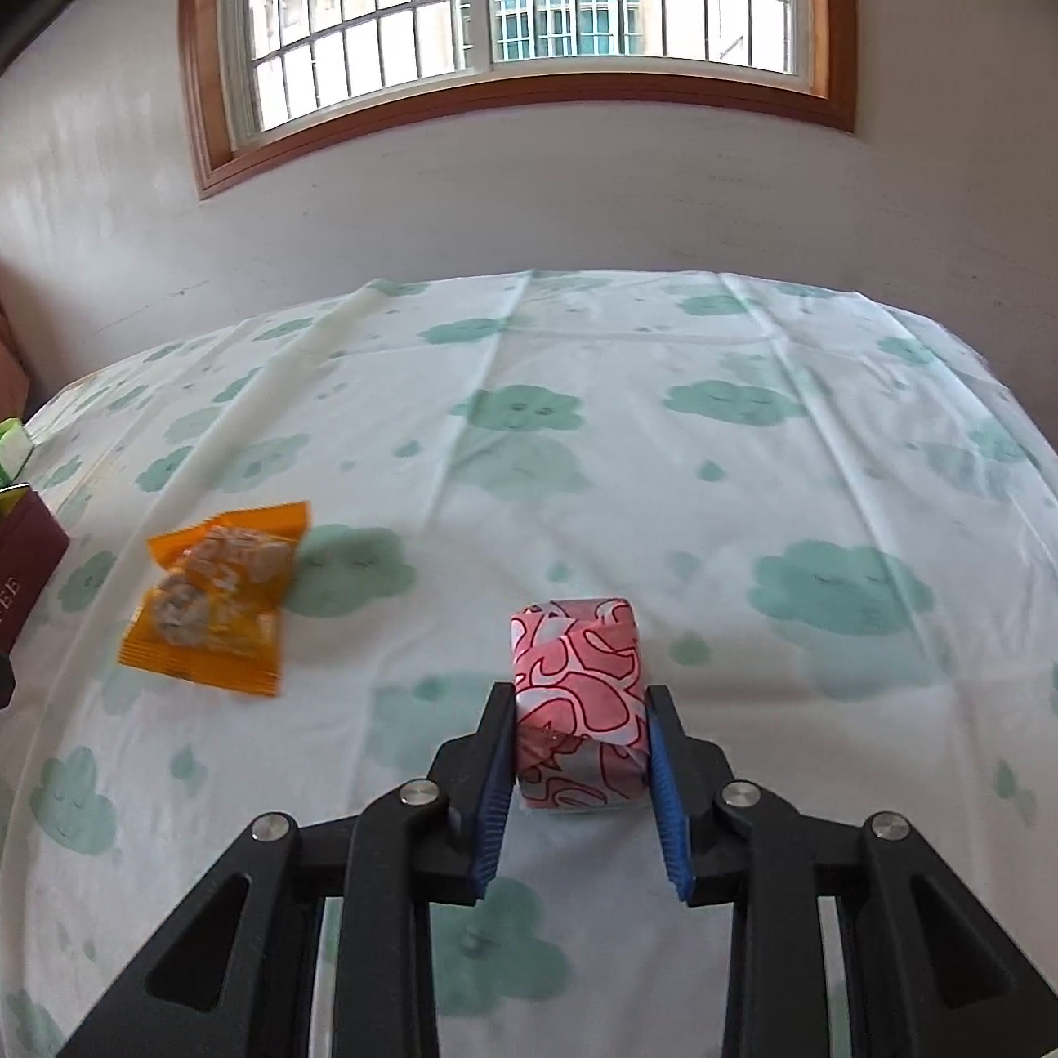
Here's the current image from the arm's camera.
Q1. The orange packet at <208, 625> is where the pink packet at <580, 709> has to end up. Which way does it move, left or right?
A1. left

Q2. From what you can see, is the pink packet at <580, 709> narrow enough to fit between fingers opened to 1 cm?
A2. no

